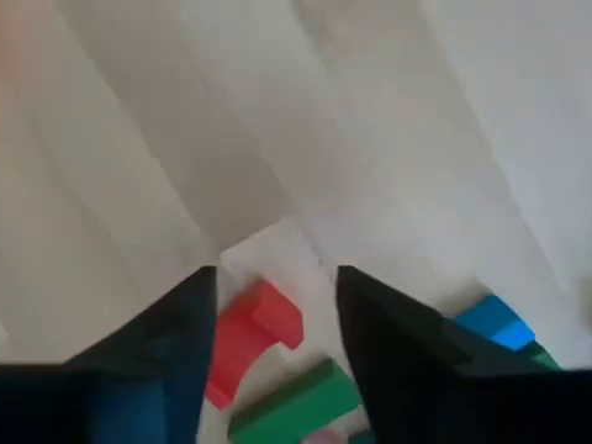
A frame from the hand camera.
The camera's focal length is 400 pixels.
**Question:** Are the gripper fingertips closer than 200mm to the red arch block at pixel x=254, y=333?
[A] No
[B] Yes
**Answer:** [B] Yes

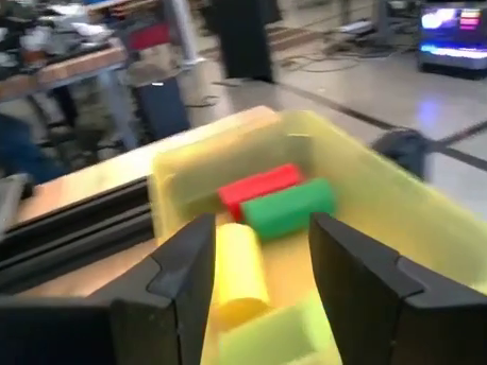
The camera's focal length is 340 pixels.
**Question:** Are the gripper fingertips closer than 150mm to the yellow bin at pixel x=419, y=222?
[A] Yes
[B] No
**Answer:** [A] Yes

